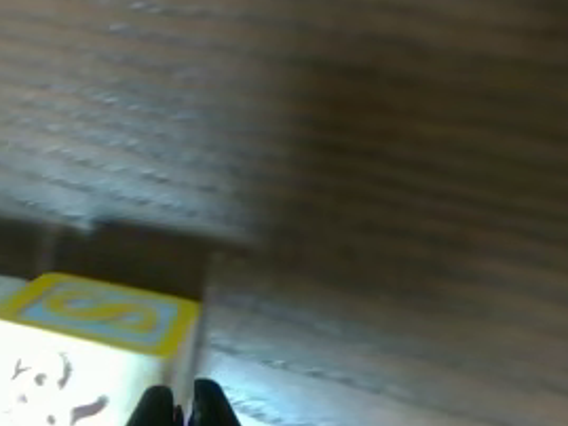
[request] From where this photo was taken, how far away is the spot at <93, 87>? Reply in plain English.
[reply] It's 121 mm away.
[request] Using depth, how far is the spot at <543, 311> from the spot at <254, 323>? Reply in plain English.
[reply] Roughly 49 mm.
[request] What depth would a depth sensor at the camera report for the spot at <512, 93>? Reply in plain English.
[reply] Somewhere near 120 mm.
